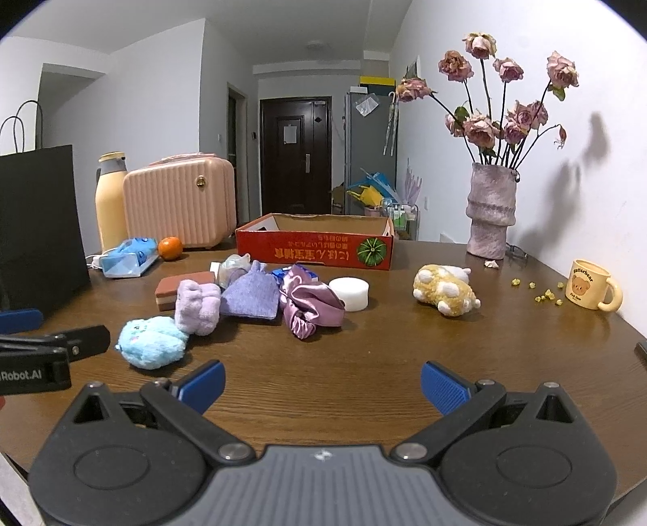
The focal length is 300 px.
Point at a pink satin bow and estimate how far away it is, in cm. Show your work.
Location: (308, 304)
Edges: (286, 323), (327, 285)
Span in the image = √((327 − 286)² + (323 − 285)²) = 56 px
Real span ≈ 6.9 cm
Depth = focal length × real span / span in the image = 300 × 6.9 / 56 = 37.0 cm
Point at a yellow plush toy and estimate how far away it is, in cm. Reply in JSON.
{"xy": [436, 285], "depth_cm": 42.1}
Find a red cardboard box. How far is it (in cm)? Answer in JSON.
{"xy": [356, 242], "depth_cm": 58.1}
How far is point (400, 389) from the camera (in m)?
0.282
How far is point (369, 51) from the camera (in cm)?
293.2
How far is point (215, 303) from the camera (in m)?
0.355
